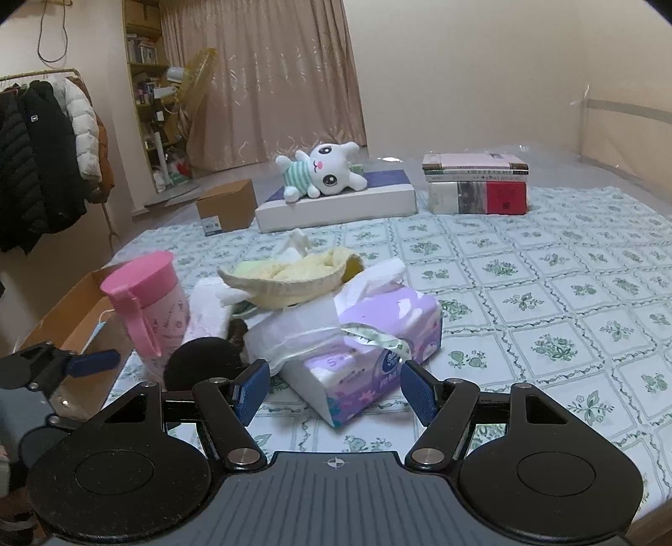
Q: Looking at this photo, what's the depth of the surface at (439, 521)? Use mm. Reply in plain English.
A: The estimated depth of the surface at (439, 521) from the camera is 39 mm.
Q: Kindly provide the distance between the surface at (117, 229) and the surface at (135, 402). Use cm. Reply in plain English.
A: Straight-line distance, the surface at (117, 229) to the surface at (135, 402): 198.2 cm.
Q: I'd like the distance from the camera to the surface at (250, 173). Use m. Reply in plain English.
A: The surface at (250, 173) sits 1.887 m from the camera.
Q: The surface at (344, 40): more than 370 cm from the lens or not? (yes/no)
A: No
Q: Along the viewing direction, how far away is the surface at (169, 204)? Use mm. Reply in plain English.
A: The surface at (169, 204) has a depth from the camera of 1608 mm.
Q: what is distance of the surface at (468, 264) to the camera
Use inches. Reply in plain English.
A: In this image, the depth of the surface at (468, 264) is roughly 17.1 in.
